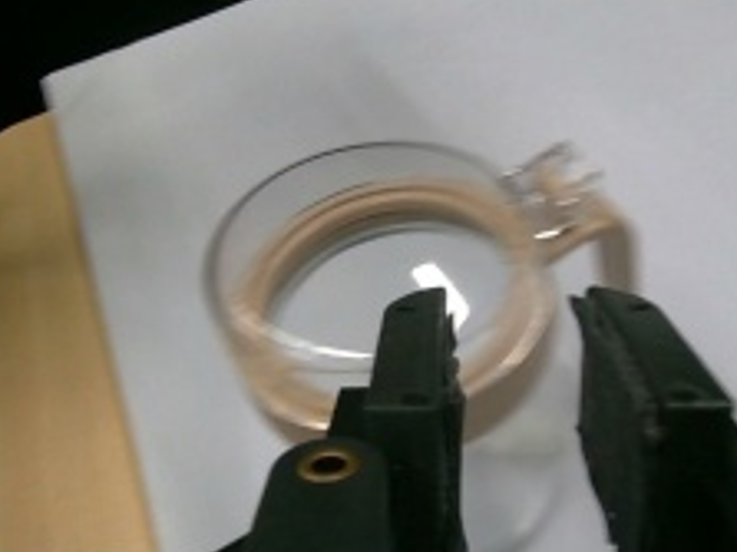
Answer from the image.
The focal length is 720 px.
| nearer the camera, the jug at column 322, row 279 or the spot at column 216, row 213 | the jug at column 322, row 279 |
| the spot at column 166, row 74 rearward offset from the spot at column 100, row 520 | 18cm |
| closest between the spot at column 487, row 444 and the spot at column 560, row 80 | the spot at column 487, row 444 |
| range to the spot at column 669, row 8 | 39cm |
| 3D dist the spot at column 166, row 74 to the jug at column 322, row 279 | 31cm |
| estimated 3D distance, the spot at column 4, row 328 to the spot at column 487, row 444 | 24cm |
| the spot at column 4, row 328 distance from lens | 35cm |
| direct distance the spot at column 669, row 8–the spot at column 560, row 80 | 9cm |
